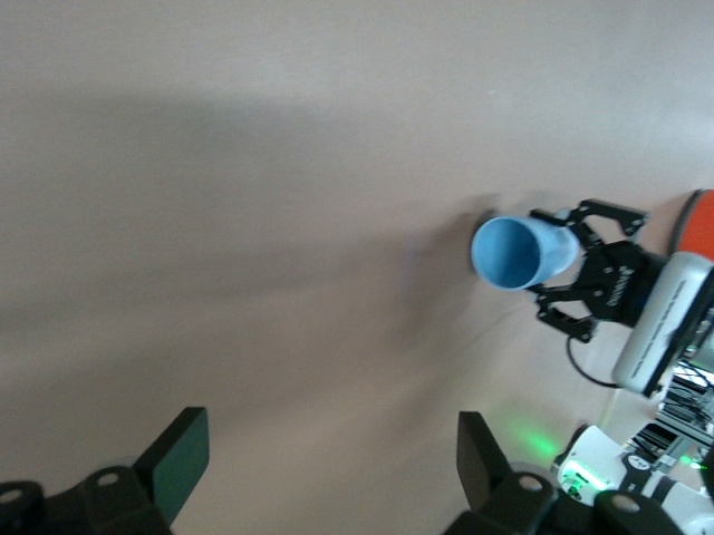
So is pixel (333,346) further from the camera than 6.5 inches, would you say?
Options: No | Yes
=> Yes
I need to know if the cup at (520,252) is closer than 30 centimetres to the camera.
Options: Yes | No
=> No
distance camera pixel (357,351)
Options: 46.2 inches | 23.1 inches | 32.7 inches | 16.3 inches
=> 16.3 inches
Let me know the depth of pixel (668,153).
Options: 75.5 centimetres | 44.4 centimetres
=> 75.5 centimetres
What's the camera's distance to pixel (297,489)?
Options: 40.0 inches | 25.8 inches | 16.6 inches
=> 16.6 inches
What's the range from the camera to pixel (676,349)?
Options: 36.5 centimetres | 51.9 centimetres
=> 36.5 centimetres
